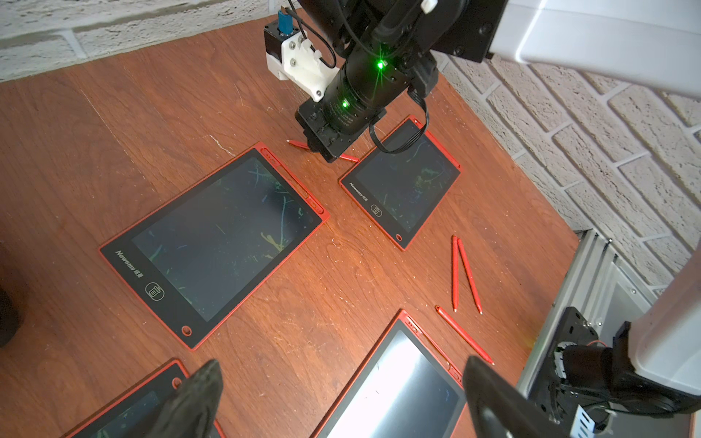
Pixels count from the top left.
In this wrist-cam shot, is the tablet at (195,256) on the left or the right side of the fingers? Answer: left
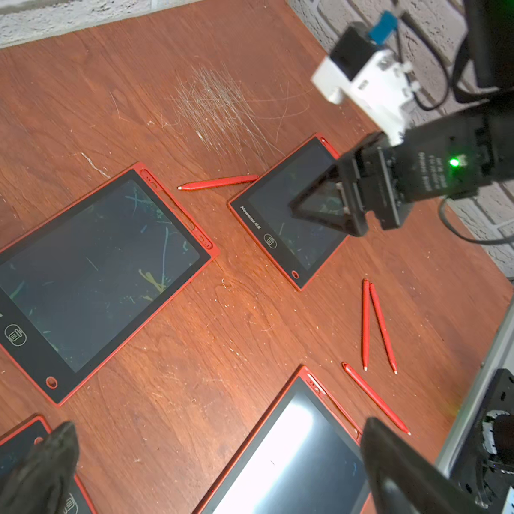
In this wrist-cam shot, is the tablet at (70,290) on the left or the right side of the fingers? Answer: left
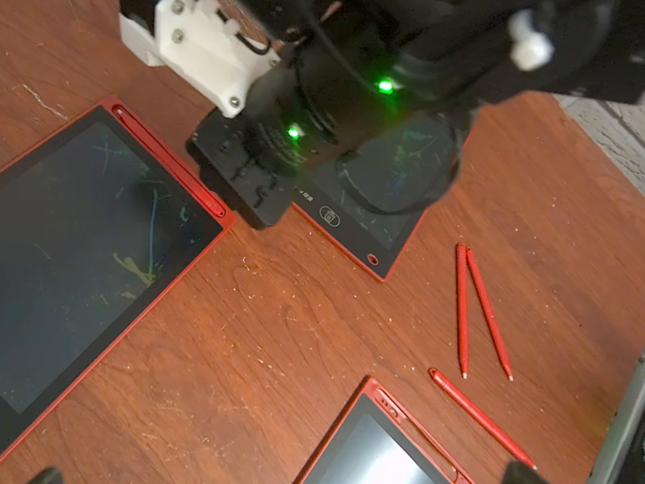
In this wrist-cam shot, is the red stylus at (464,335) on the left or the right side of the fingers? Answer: right
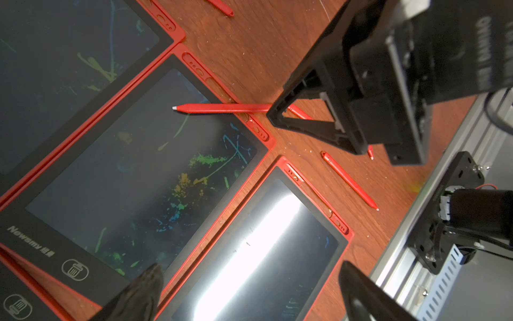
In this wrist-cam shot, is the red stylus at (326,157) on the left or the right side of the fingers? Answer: right
